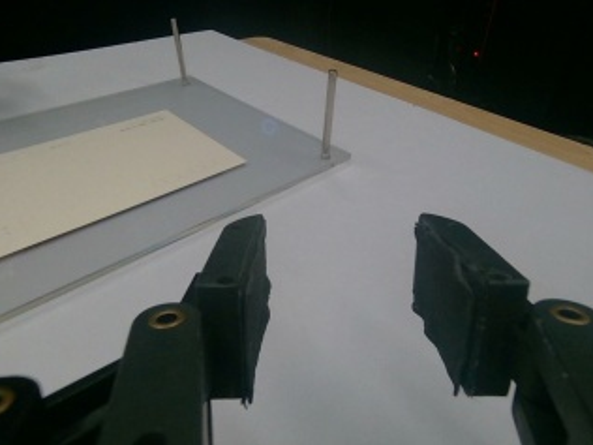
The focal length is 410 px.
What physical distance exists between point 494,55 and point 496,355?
6.687 feet

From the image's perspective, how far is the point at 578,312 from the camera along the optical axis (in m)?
0.06

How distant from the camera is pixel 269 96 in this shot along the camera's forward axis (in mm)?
433

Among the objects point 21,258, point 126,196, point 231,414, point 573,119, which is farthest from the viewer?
point 573,119

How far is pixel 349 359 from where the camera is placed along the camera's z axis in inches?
7.26

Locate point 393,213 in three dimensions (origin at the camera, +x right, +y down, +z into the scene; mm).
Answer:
(65, -6, 273)

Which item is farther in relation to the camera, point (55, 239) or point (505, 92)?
point (505, 92)

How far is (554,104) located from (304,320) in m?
1.81

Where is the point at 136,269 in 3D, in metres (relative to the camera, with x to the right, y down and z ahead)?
(-0.088, 0.026, 0.225)

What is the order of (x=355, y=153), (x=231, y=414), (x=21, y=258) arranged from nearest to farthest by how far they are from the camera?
(x=231, y=414), (x=21, y=258), (x=355, y=153)

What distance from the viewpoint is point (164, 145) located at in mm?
340

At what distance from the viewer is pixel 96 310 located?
20.1 centimetres

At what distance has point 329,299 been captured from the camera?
0.21 metres

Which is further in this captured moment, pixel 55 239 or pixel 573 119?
pixel 573 119

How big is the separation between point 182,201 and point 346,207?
0.361ft

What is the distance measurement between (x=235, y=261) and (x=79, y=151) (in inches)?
11.99

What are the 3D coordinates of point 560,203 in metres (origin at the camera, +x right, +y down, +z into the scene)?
(0.190, -0.013, 0.287)

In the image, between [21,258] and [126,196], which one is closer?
[21,258]

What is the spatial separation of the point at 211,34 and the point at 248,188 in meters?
0.43

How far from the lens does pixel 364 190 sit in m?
0.29

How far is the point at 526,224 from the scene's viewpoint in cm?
26.7

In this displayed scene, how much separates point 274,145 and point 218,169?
5.9 cm

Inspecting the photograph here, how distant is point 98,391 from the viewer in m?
0.06
